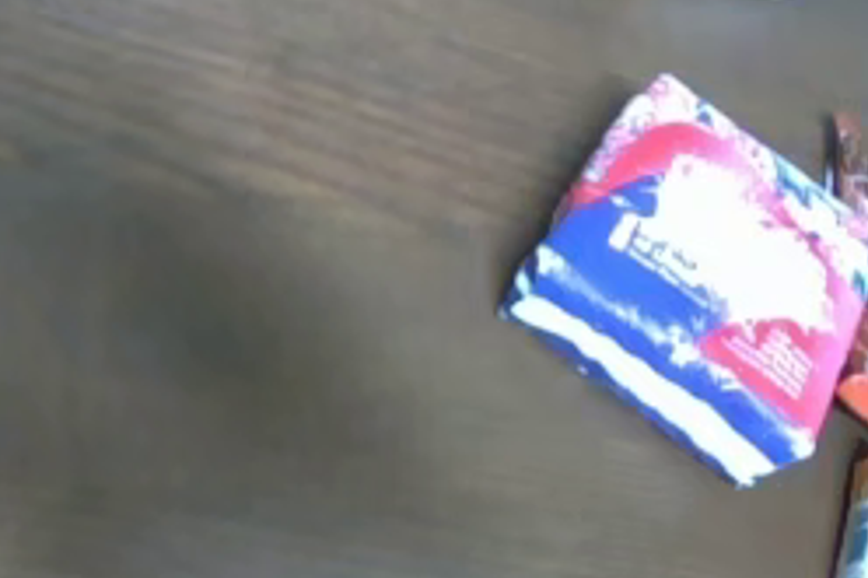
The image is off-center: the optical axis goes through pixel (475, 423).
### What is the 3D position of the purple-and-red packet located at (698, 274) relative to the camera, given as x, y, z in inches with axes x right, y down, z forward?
(3.6, -2.4, 18.2)

